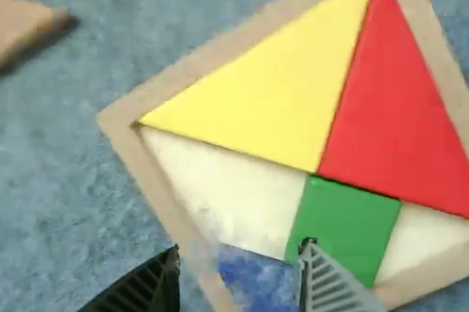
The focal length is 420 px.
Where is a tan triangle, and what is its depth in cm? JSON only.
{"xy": [5, 27], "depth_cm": 15.8}
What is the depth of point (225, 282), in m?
0.175
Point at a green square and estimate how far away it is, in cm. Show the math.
Location: (344, 225)
Edges: (295, 216), (387, 244)
Size in the image = √((387 - 295)² + (244 - 216)²) = 96 px
Real size ≈ 3.6 cm
Depth = focal length · real size / size in the image = 420 · 3.6 / 96 = 15.8 cm
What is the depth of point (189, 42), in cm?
16.1
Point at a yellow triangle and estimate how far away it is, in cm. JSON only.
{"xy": [264, 93], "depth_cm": 15.3}
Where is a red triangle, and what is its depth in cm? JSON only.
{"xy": [392, 131], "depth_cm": 15.2}
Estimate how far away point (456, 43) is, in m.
0.152
